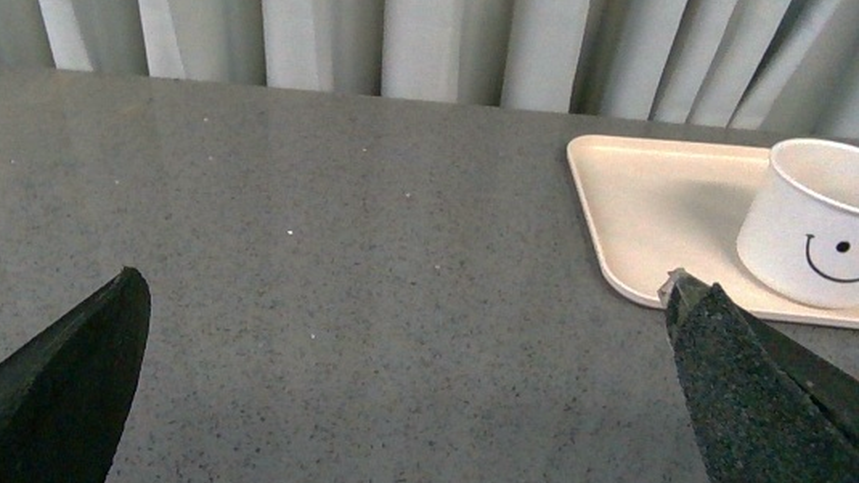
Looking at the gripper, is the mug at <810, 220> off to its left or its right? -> right
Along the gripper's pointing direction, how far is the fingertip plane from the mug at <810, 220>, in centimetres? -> approximately 25.1cm
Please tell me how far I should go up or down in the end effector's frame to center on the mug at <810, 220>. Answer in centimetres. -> 16.5cm down
